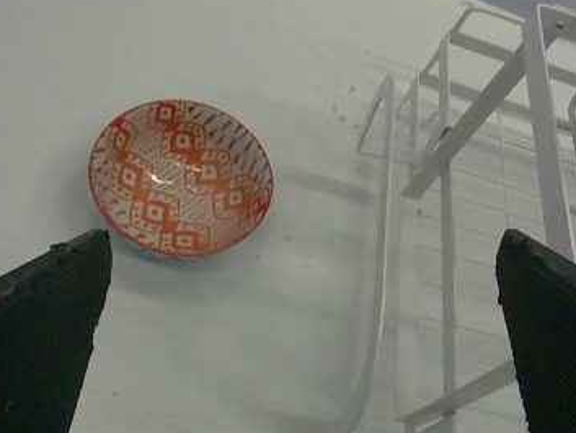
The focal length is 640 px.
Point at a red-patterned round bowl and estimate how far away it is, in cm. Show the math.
Position in the image: (181, 178)
Endpoints: (121, 236), (237, 120)
Size in pixels = √((237 − 121)² + (236 − 120)²) = 164 px
Actual size ≈ 11.0 cm
Distance from the camera = focal length × actual size ÷ size in pixels = 640 × 11.0 ÷ 164 = 42.9 cm
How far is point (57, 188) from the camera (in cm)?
43.4
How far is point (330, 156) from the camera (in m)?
0.528
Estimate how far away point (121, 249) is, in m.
0.426
